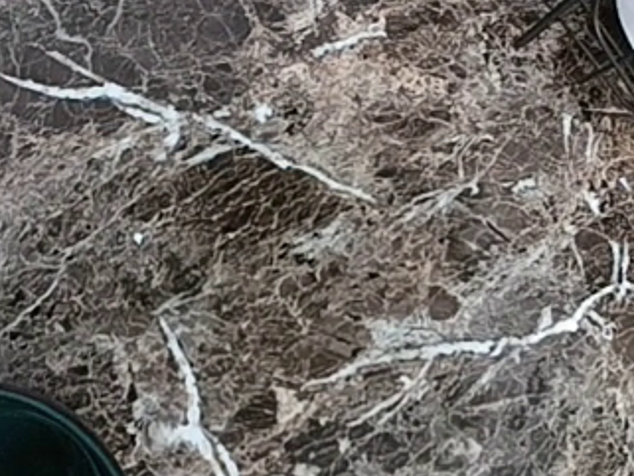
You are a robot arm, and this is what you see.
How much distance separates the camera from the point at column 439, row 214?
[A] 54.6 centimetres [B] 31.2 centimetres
B
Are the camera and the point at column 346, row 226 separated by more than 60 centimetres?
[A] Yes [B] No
B
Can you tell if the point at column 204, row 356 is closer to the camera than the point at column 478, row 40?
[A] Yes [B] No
A
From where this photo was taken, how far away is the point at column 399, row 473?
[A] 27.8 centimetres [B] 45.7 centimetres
A
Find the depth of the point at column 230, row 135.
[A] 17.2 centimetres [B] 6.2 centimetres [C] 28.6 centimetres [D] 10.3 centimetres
C
